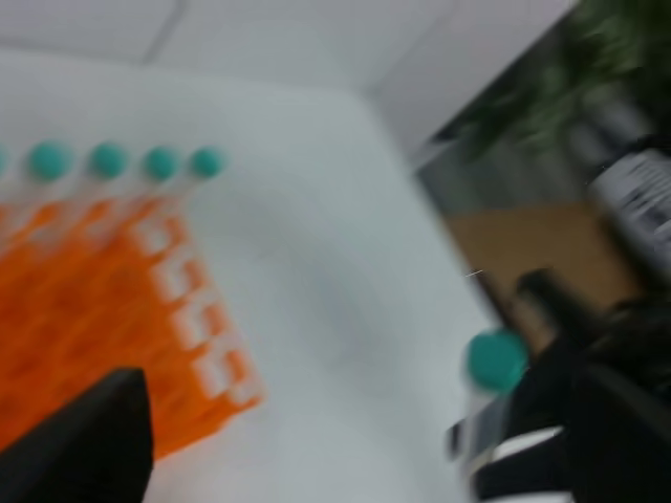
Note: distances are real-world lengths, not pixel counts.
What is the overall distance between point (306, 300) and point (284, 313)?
0.035m

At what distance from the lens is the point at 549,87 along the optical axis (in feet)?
5.472

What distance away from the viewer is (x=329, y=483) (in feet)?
1.708

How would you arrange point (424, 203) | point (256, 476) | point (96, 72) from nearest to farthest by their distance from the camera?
point (256, 476) → point (96, 72) → point (424, 203)

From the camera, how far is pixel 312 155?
0.763m

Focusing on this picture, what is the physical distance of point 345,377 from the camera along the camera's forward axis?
23.49 inches

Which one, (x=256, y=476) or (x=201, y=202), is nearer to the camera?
(x=256, y=476)

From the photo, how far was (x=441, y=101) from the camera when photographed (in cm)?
101.3

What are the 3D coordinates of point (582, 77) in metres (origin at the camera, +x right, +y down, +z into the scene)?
(0.651, -0.447, 1.682)

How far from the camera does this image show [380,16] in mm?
733

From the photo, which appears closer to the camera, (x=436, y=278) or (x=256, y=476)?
(x=256, y=476)

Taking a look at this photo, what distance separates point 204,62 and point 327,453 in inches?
15.69

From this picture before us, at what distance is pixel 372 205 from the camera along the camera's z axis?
2.562ft

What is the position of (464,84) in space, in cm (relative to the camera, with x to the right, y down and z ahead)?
(20.5, -25.5, 100.0)

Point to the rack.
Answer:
(95,315)

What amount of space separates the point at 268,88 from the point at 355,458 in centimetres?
45.2

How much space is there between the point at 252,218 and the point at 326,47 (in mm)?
235

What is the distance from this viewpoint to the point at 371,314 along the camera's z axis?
66.8 centimetres
